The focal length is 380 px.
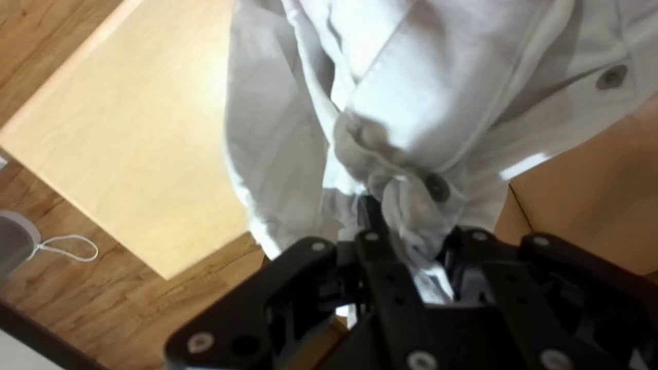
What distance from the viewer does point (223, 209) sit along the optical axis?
853 mm

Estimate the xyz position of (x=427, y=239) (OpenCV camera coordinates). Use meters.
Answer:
(0.035, 0.019, 0.138)

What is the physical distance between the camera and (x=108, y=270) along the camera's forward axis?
159.2 centimetres

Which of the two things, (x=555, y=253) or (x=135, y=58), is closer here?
(x=555, y=253)

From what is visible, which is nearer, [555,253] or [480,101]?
[555,253]

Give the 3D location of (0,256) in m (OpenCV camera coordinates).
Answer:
(-1.229, 0.261, 1.405)

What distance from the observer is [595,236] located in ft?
2.752

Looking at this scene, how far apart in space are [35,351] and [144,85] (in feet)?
5.515

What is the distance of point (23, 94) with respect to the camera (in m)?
1.219

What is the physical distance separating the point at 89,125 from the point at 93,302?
126.6 cm

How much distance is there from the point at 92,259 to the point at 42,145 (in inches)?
37.17

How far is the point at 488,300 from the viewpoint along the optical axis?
0.093 m

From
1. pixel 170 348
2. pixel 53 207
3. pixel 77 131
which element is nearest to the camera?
pixel 170 348

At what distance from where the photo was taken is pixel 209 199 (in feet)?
2.756

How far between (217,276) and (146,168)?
87.6cm

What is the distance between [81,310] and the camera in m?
1.723

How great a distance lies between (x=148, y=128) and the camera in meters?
0.763

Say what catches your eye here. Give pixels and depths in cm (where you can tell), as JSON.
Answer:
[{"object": "wooden board", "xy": [153, 129], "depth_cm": 76.4}, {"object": "bunched cloth", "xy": [437, 103]}]
